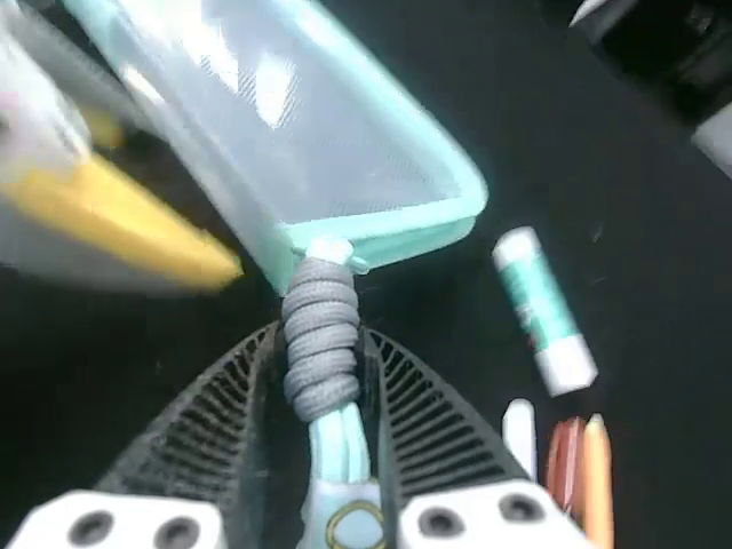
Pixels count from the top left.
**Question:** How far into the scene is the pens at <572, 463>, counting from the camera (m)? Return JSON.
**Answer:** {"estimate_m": 0.219}

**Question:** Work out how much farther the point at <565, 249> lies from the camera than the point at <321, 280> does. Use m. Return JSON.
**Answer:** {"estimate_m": 0.151}

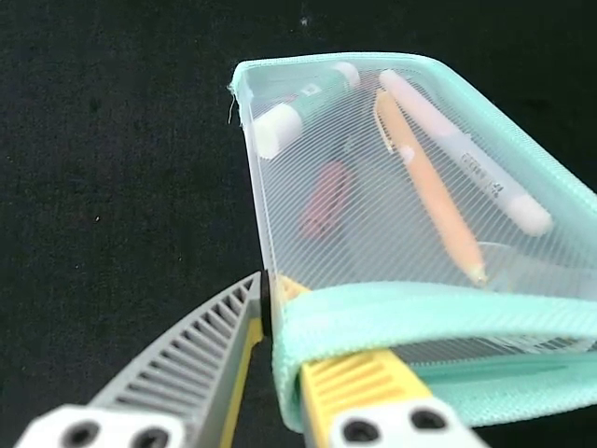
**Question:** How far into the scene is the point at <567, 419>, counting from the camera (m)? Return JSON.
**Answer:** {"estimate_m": 0.236}

